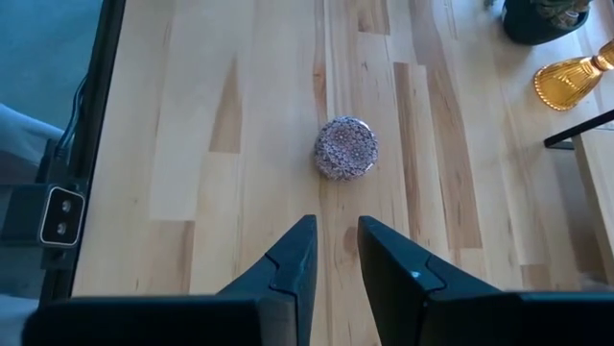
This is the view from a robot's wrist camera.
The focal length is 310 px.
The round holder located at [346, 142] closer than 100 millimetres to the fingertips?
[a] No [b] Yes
a
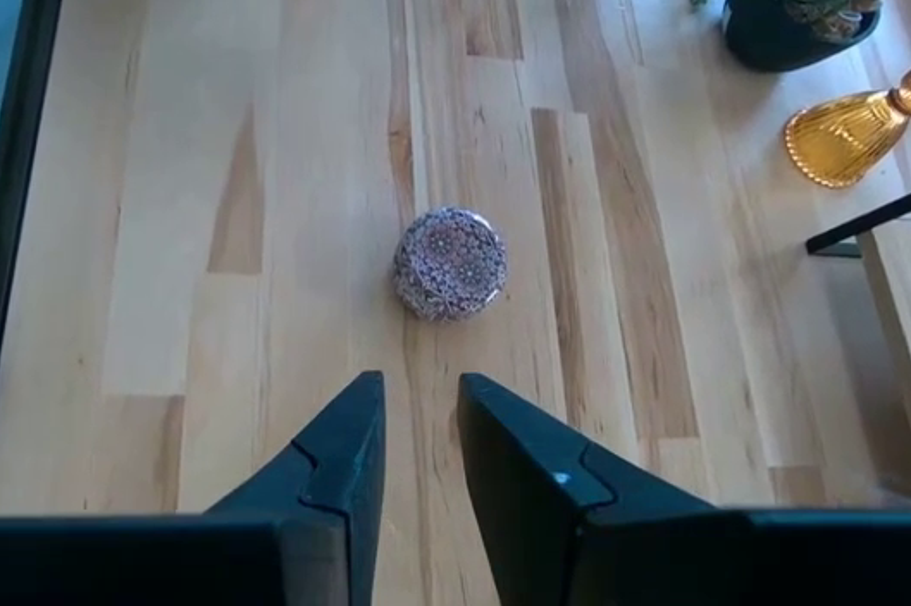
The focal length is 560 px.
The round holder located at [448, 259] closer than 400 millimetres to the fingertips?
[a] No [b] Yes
b
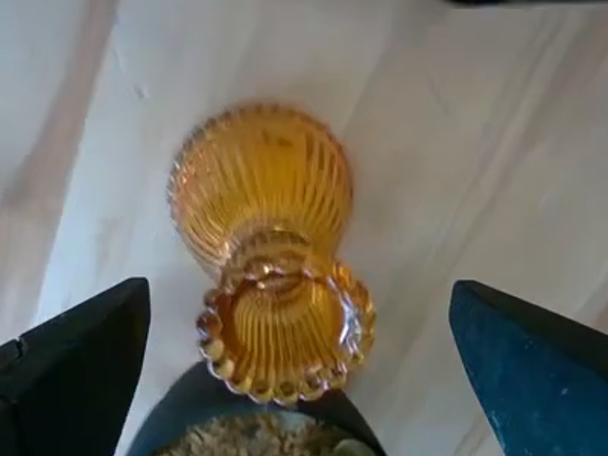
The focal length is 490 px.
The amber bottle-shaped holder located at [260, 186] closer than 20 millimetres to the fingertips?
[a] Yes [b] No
b
